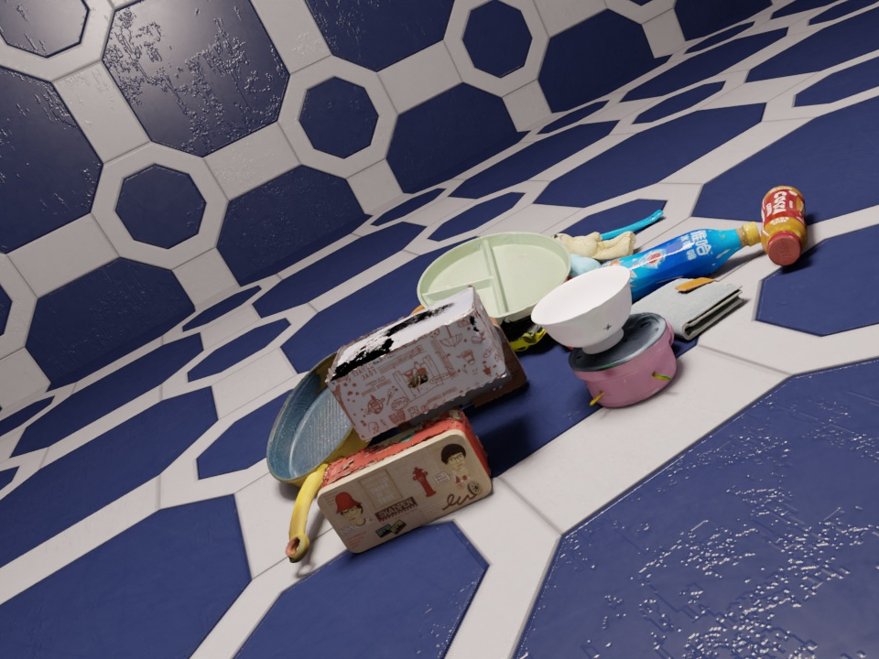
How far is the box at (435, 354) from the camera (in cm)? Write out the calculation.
Edge pixels: (339, 405), (500, 329)
True size ≈ 20.6 cm
Apparent size = √((500 - 339)² + (405 - 329)²) = 178 px
Focal length ≈ 840 px
Depth = focal length × true size / apparent size = 840 × 20.6 / 178 = 97.2 cm
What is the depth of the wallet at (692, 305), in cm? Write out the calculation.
Edge pixels: (631, 311), (740, 289)
True size ≈ 13.9 cm
Apparent size = √((740 - 631)² + (311 - 289)²) = 111 px
Depth = focal length × true size / apparent size = 840 × 13.9 / 111 = 105.2 cm
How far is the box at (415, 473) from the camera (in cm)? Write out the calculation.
Edge pixels: (324, 516), (482, 446)
True size ≈ 18.3 cm
Apparent size = √((482 - 324)² + (516 - 446)²) = 173 px
Depth = focal length × true size / apparent size = 840 × 18.3 / 173 = 88.9 cm
